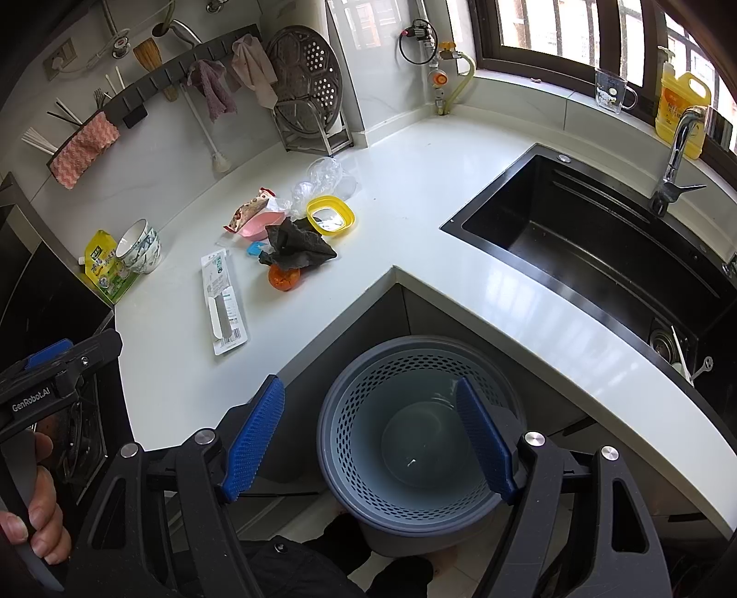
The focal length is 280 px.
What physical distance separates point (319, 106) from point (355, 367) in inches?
22.40

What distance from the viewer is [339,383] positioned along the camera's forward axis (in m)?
0.37

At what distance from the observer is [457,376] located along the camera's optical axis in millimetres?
425

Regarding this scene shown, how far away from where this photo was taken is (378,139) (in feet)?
2.03

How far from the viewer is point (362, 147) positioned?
2.033ft

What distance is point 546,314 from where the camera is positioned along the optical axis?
292 mm

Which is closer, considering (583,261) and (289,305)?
(289,305)

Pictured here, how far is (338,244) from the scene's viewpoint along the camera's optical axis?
0.43 metres

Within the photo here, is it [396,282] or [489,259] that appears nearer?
[489,259]

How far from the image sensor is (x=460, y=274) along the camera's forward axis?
13.72 inches

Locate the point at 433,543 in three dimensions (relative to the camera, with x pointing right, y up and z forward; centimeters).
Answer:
(12.6, -46.0, 41.7)

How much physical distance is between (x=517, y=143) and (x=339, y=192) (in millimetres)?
460

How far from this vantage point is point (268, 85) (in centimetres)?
49.5

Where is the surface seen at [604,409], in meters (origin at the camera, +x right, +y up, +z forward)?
(0.258, -0.106, 0.218)

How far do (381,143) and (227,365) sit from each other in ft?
1.99

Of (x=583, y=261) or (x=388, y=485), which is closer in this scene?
(x=388, y=485)

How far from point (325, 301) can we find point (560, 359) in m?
0.30

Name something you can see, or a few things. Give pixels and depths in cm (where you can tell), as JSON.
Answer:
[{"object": "grey perforated bin", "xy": [422, 437], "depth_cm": 50.3}, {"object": "black sink", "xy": [599, 249], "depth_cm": 50.9}, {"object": "tap", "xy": [675, 157]}]
